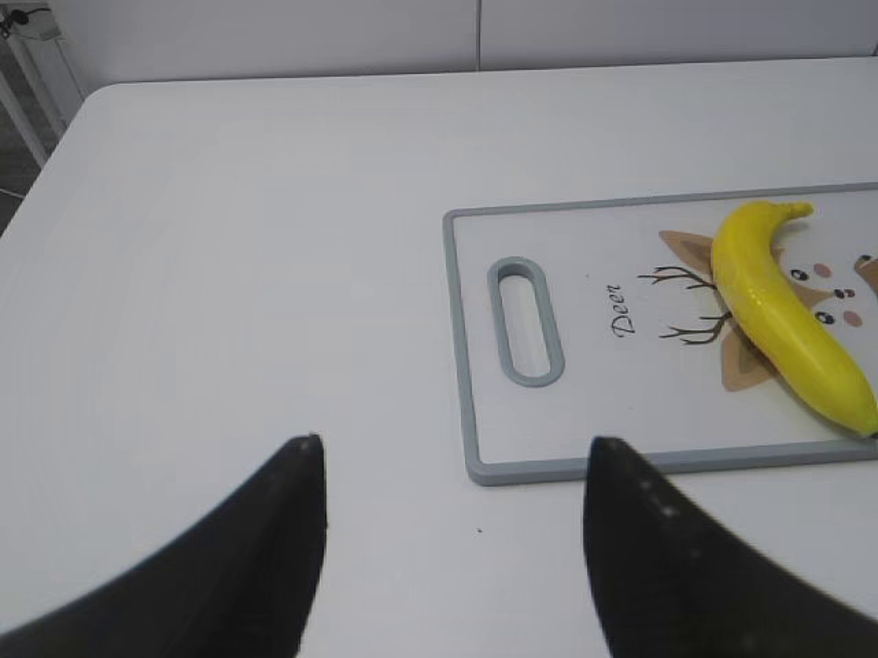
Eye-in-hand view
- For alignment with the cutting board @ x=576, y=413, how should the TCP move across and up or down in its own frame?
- You'd move 0.076 m to the right and 0.128 m down.
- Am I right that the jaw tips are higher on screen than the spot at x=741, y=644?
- Yes.
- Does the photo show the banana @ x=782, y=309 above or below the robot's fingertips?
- In the photo, the banana @ x=782, y=309 is above the robot's fingertips.
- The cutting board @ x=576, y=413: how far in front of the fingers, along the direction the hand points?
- Roughly 0.254 m.
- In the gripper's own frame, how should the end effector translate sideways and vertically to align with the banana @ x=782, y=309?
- The alignment correction needed for the banana @ x=782, y=309 in the end effector's frame is 0.198 m to the right and 0.070 m down.
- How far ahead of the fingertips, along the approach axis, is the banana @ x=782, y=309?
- 0.278 m more.
